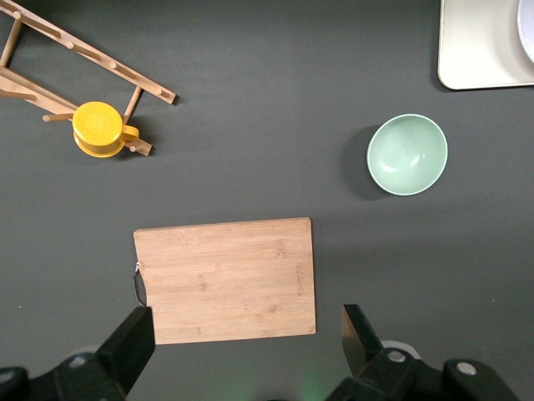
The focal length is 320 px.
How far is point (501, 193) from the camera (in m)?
0.603
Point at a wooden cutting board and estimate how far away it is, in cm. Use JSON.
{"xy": [227, 280], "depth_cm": 61.9}
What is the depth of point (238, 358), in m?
0.668
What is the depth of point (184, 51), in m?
0.549
